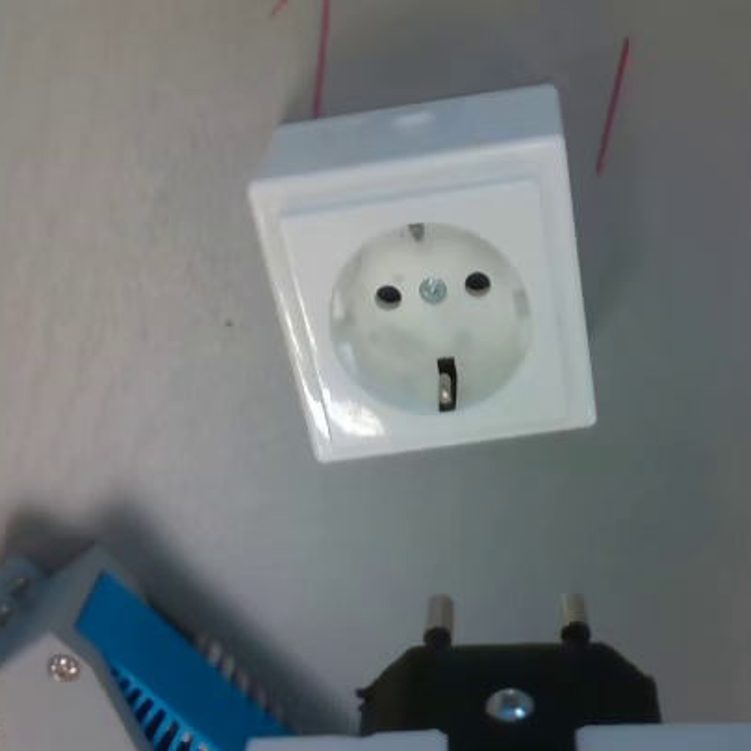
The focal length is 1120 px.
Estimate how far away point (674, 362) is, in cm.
28.2
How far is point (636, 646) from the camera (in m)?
0.323
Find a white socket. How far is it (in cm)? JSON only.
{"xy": [416, 227], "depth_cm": 21.7}
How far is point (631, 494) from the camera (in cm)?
30.0
